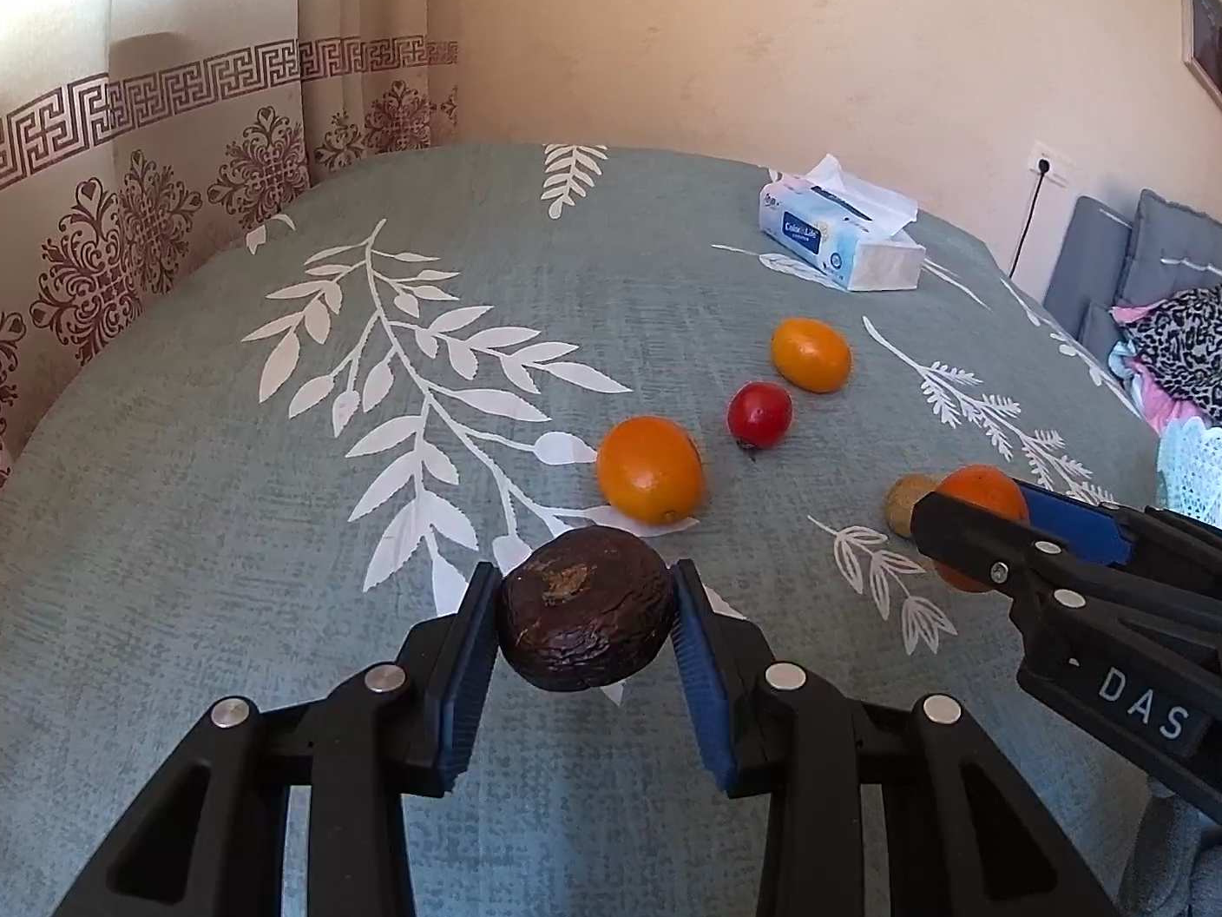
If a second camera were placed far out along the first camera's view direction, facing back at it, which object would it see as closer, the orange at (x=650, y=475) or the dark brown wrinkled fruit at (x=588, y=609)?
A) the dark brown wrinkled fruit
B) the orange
B
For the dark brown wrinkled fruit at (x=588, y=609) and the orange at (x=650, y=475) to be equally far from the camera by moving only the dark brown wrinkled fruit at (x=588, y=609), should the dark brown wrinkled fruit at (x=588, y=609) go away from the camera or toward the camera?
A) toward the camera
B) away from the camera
B
